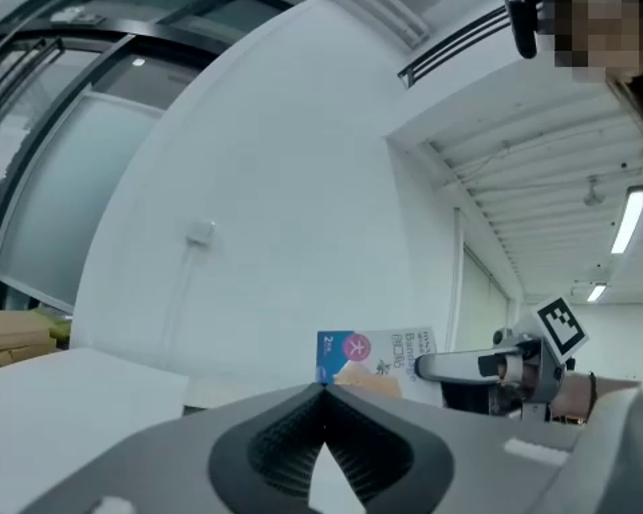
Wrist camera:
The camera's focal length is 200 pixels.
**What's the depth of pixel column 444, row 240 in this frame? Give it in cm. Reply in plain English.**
Looking through the camera, pixel column 444, row 240 is about 150.7 cm away.

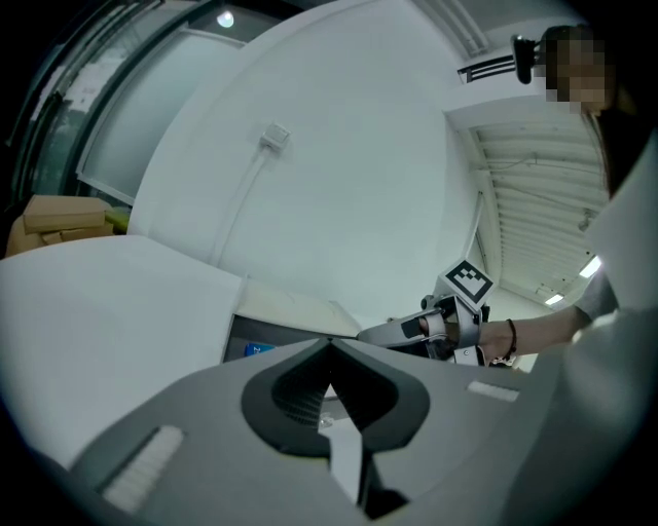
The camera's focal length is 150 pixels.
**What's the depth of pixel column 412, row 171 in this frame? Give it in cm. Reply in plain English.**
Looking through the camera, pixel column 412, row 171 is about 75.1 cm away.

